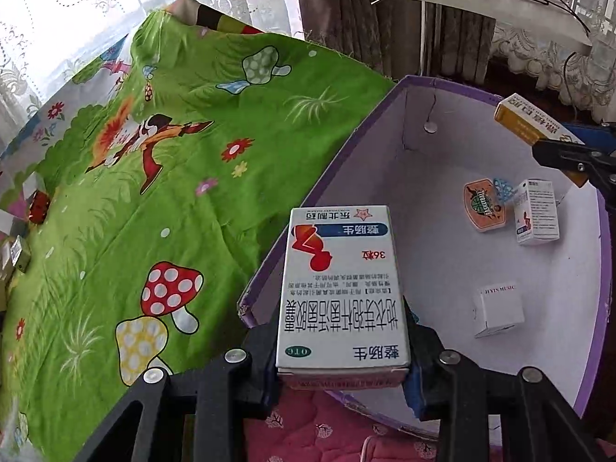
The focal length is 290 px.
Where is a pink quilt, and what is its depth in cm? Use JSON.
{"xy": [327, 454], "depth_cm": 16.1}
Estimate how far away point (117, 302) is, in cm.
18.6
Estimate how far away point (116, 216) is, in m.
0.241
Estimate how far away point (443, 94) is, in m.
0.292
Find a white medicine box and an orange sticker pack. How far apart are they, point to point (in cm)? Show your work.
White medicine box: pixel (343, 287), depth ~ 9.2 cm
Orange sticker pack: pixel (485, 206), depth ~ 30.5 cm
Difference in the image plane ~ 17.4 cm
Depth difference = 30.5 - 9.2 = 21.3 cm
Total distance = sqrt(difference in the image plane**2 + depth difference**2) = sqrt(17.4**2 + 21.3**2) = 27.5 cm
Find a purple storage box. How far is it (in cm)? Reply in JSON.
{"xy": [327, 167], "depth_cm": 23.1}
